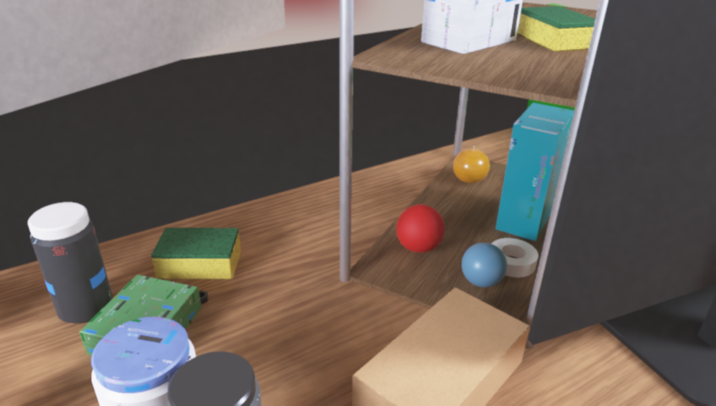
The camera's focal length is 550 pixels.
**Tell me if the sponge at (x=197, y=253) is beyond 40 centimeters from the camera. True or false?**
true

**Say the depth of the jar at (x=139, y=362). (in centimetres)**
46.1 centimeters

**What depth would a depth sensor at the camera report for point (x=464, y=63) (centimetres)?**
57.6 centimeters

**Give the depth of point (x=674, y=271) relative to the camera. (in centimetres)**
54.4 centimeters

